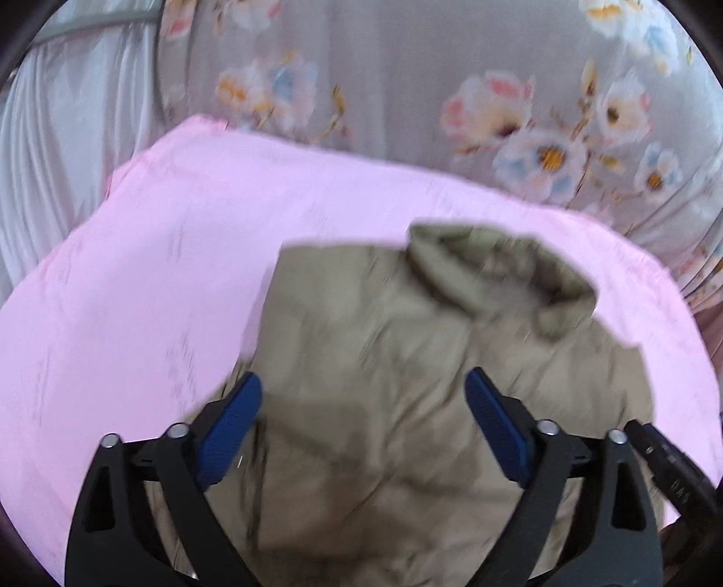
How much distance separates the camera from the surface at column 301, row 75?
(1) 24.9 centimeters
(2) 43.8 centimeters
(2)
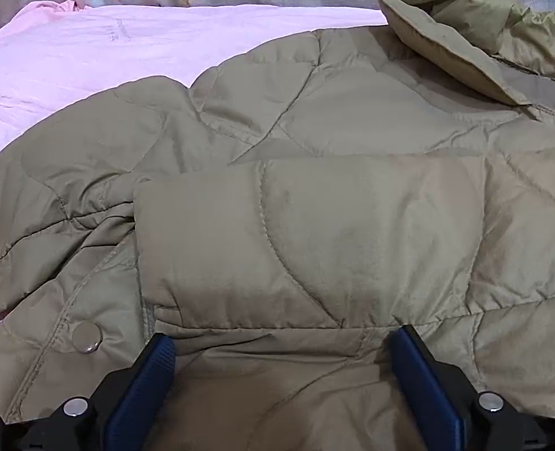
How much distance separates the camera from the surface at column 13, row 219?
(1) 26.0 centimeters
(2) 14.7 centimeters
(2)
